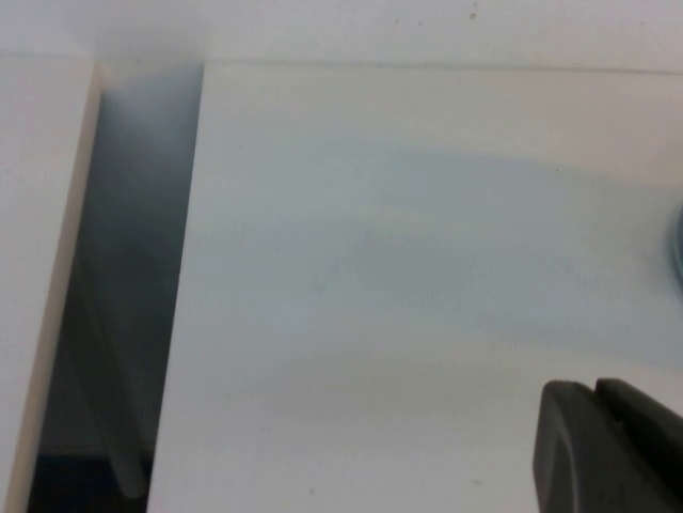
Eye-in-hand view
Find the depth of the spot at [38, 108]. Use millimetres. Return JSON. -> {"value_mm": 535}
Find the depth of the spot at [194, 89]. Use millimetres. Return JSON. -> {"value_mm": 583}
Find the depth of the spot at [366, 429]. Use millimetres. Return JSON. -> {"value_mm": 365}
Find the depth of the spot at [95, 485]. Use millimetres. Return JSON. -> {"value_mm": 1149}
